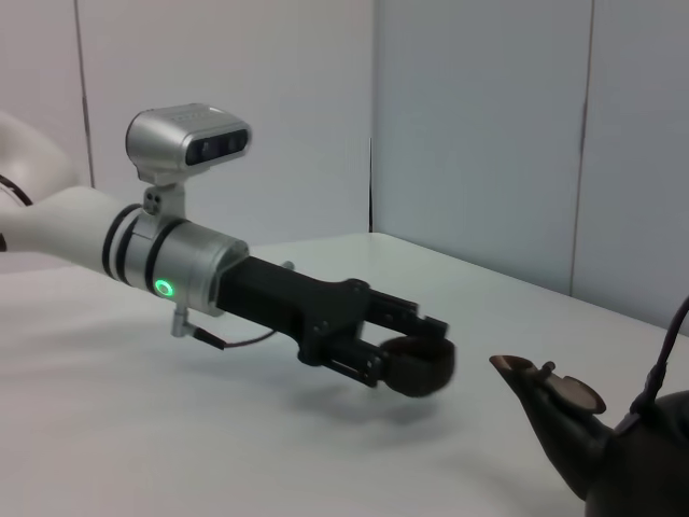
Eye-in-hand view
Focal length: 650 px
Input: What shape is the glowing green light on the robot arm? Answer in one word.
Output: Ring
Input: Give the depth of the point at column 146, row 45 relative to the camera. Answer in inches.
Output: 31.4 in
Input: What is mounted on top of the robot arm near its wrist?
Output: A silver camera is mounted on top of the arm near its wrist.
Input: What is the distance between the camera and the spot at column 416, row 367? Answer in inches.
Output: 15.2 in
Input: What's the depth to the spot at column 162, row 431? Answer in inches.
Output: 16.3 in
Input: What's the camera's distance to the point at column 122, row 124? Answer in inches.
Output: 31.8 in
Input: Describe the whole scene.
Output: A white and silver robot arm with a black gripper reaches in from the left over a white surface, holding a small dark object. A dark object with a spout-like part is at the lower right. Plain pale panels stand behind the surface.
